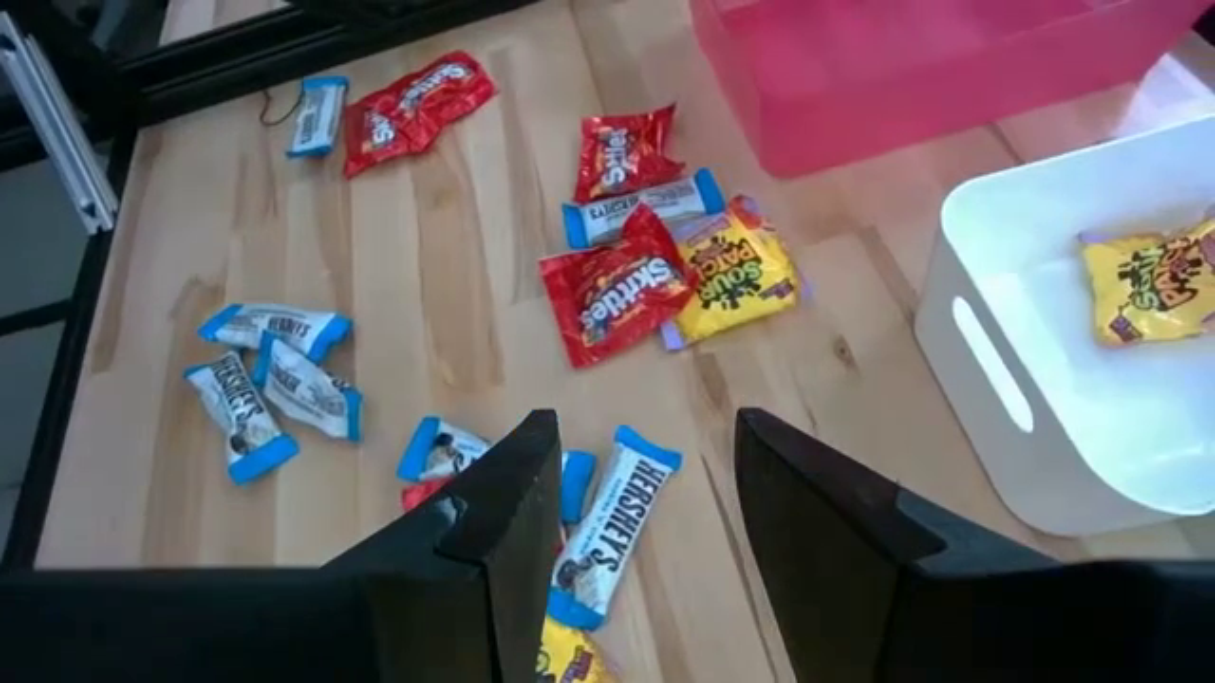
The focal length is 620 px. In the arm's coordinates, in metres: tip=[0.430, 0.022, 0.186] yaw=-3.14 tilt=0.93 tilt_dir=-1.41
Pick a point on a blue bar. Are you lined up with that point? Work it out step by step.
Blue bar: pixel (617, 516)
Going straight down, the gripper lands at: (721, 605)
Gap right in the picture ≈ -0.041 m
Gap up in the picture ≈ 0.035 m
Picture right, in the arm's axes = (cos(yaw), sin(yaw)) = (cos(-3.14), sin(-3.14)) = (-1.000, -0.002)
Picture up, in the arm's axes = (-sin(yaw), cos(yaw)) = (0.002, -1.000)
Move = gap right × picture right + gap up × picture up = -0.041 × (-1.000, -0.002) + 0.035 × (0.002, -1.000) = (0.041, -0.035) m
New position = tip + move = (0.430, 0.022) + (0.041, -0.035) = (0.471, -0.013) m
Length of the move = √(0.041² + (-0.035)²) = 0.054 m
Lined up (within 0.02 m)? 0.054 ≥ 0.02, so no
